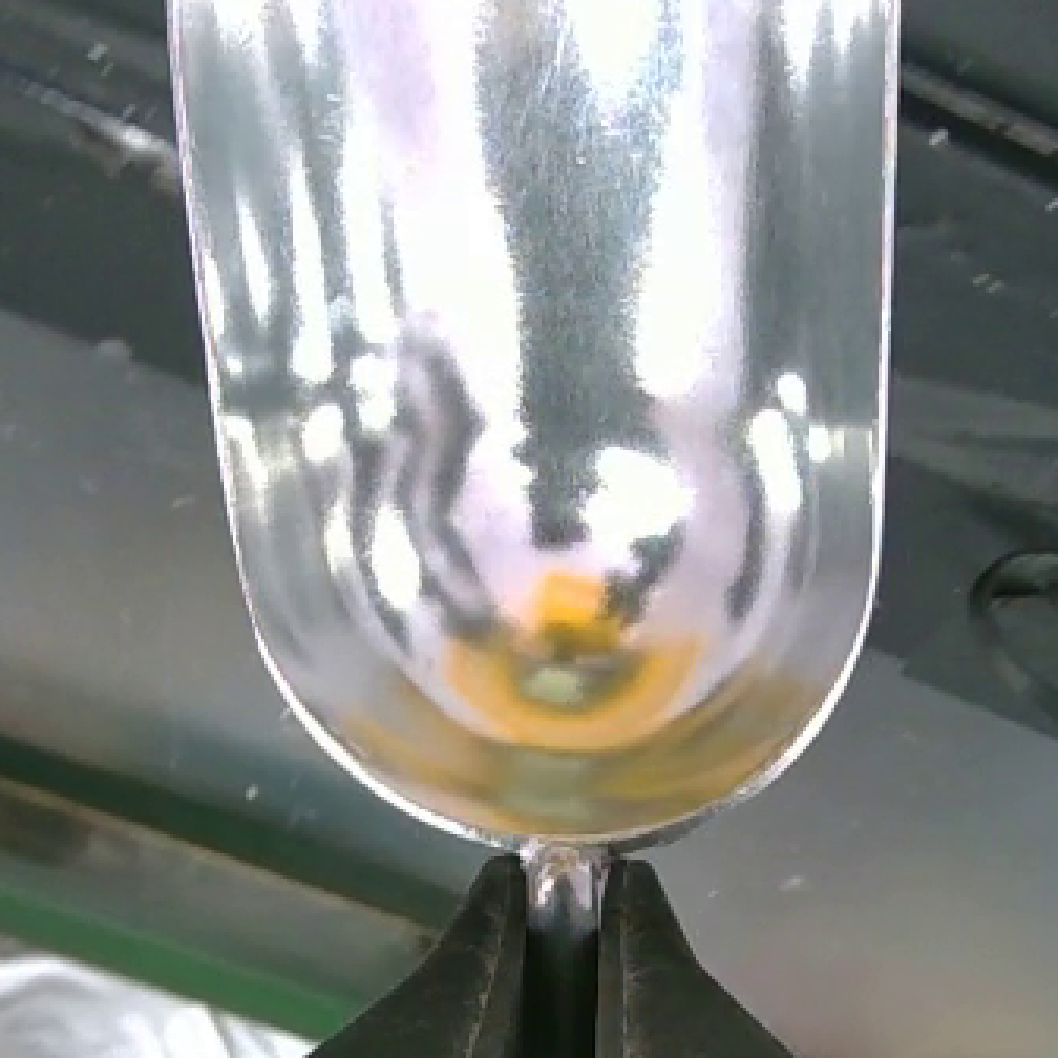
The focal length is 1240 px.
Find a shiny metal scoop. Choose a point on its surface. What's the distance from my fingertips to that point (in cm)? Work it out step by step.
Where the fingertips would meet: pixel (578, 879), depth ≈ 14.9 cm
Shiny metal scoop: pixel (546, 212), depth ≈ 10.9 cm
Forward = object depth - fingertip depth = 10.9 - 14.9 = -4.0 cm
Right of the fingertips ≈ -0.1 cm
Down from the fingertips ≈ -6.4 cm
Straight-line distance = √(forward² + right² + down²) = √((-4.0)² + (-0.1)² + (-6.4)²) = 7.5 cm
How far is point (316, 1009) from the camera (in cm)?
60.9
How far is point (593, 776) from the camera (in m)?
0.124
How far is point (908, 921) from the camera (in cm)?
41.4
